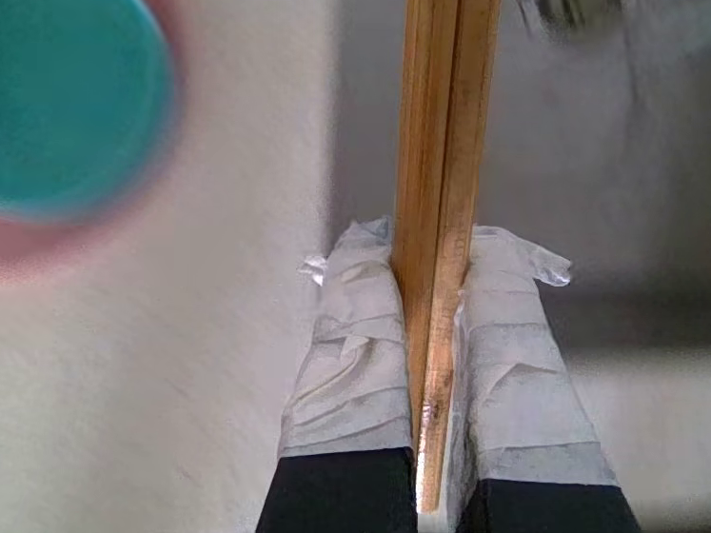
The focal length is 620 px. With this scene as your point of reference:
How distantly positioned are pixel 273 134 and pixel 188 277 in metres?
0.090

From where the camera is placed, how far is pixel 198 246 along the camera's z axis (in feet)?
1.105

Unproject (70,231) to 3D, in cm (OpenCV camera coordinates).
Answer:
(-14.7, -1.8, 32.3)

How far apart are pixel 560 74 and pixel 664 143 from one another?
0.133 metres

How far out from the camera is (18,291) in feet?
1.069

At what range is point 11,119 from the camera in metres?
0.303

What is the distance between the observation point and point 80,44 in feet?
1.003

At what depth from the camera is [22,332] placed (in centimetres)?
32.9

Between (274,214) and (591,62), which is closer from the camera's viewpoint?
(274,214)

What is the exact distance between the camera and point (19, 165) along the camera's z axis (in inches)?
12.04

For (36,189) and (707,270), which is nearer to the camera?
(36,189)

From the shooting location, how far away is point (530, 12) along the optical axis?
0.572m

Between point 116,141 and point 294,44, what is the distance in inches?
4.16

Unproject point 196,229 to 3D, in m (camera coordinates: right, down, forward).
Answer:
(-0.085, -0.020, 0.336)

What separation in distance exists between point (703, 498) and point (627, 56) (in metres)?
0.408

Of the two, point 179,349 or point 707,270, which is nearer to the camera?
point 179,349

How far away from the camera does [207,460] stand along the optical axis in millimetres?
353

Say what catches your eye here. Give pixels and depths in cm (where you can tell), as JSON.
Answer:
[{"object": "bowl", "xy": [24, 79], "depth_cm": 30.3}, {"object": "chopsticks", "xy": [448, 64]}]
